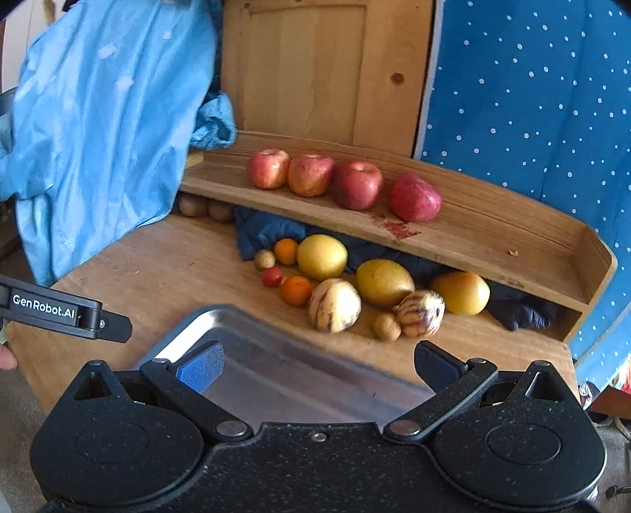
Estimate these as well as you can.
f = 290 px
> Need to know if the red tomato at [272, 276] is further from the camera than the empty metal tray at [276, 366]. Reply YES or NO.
YES.
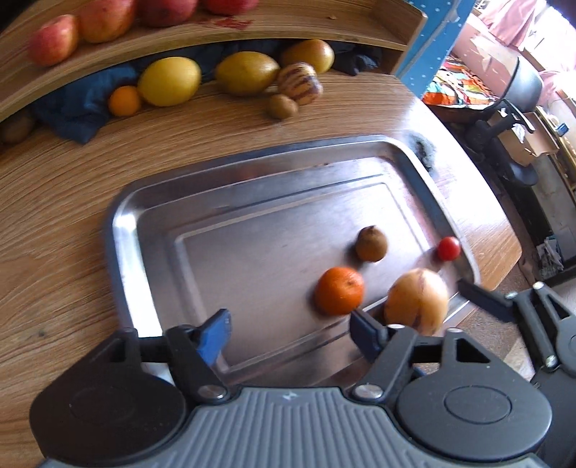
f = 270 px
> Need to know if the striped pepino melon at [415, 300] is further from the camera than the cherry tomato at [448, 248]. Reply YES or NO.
NO.
